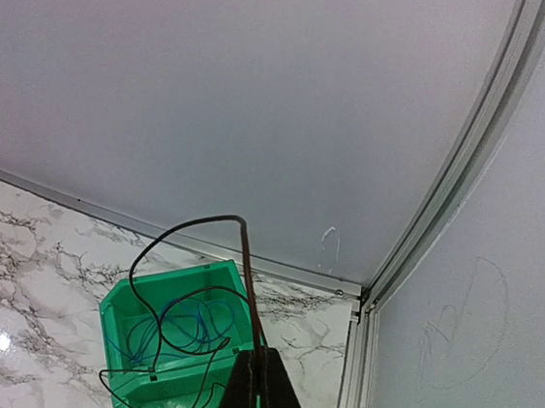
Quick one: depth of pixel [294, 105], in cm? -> I'd estimate 34.3 centimeters.
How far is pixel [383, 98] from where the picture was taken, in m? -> Somewhere near 0.315 meters.
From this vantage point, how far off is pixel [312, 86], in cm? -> Depth: 32.5 centimeters.
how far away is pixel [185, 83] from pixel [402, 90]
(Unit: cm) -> That's roughly 23.3 centimeters.
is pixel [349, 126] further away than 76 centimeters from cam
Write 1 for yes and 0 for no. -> 0
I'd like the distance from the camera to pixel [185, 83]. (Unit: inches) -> I'd estimate 13.8 inches.
